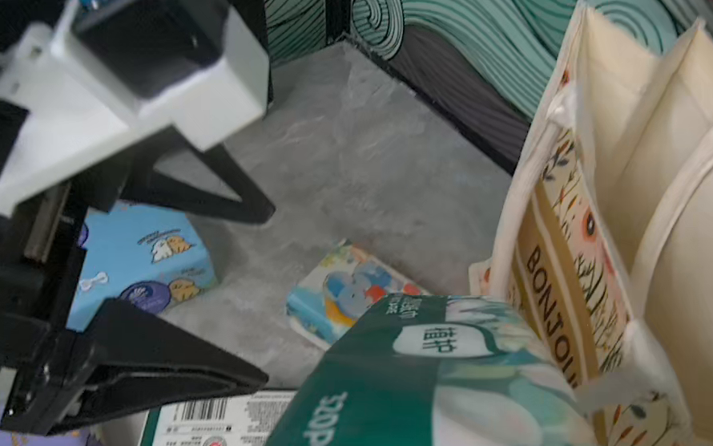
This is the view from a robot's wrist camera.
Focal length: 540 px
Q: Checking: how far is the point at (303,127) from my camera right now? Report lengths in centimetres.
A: I'd say 73.9 centimetres.
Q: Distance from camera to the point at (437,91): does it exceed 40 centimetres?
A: yes
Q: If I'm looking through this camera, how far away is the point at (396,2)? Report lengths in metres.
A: The camera is 0.805 metres from the point at (396,2).
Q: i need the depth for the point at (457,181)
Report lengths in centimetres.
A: Estimated at 69.4 centimetres.
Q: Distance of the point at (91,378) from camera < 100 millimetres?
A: no
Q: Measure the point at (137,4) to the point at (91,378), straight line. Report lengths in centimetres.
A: Roughly 12.2 centimetres.
